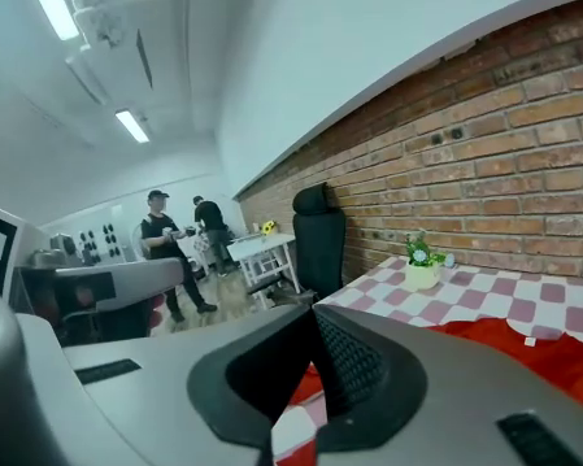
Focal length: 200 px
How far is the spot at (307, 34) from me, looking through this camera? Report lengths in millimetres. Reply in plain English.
The spot at (307, 34) appears at a camera distance of 620 mm.
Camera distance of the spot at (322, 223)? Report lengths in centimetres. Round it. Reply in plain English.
The spot at (322, 223) has a depth from the camera of 110 cm.
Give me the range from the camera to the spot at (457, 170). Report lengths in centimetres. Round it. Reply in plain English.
The depth of the spot at (457, 170) is 46 cm.
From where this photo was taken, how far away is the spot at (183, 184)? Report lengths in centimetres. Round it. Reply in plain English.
The spot at (183, 184) appears at a camera distance of 391 cm.
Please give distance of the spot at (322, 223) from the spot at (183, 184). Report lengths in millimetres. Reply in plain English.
Measured point to point, the spot at (322, 223) and the spot at (183, 184) are 3872 mm apart.
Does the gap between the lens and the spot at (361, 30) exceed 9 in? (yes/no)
yes
